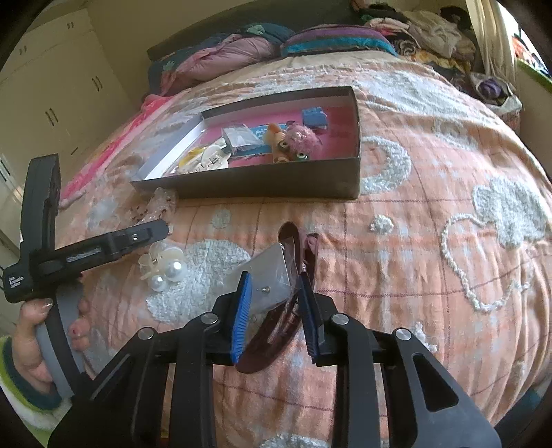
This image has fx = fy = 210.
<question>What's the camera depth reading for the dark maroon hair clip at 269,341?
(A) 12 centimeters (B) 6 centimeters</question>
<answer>A</answer>
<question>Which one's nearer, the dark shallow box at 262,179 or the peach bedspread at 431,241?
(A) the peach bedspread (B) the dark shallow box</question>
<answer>A</answer>
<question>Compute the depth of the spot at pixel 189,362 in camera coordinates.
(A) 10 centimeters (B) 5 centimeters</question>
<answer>B</answer>
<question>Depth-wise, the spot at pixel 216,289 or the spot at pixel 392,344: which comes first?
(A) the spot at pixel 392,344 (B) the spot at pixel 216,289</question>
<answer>A</answer>
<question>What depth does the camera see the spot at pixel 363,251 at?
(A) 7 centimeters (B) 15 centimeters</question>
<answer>B</answer>
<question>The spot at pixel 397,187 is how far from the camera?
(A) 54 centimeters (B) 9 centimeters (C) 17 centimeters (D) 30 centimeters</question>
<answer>C</answer>
